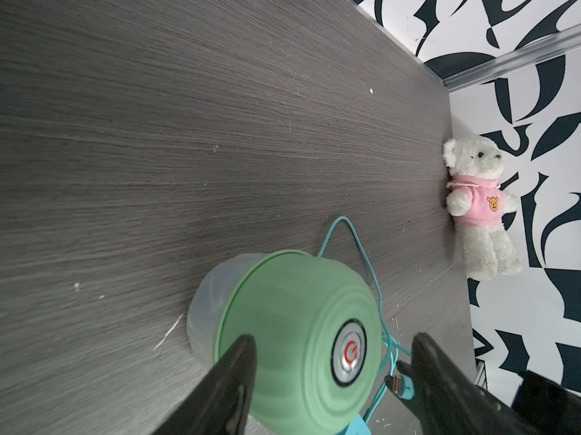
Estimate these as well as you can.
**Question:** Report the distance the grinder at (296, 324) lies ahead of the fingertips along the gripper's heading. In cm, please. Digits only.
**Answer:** 1.6

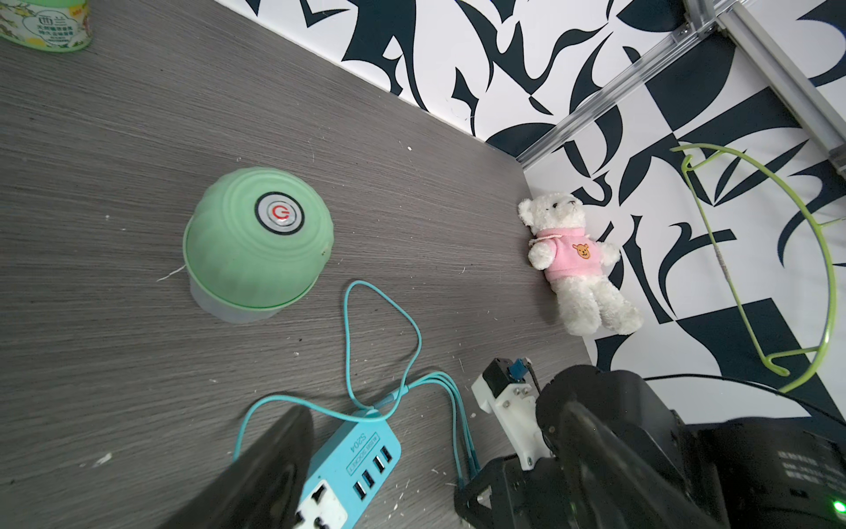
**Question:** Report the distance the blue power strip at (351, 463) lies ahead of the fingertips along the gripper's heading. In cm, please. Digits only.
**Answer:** 7.9

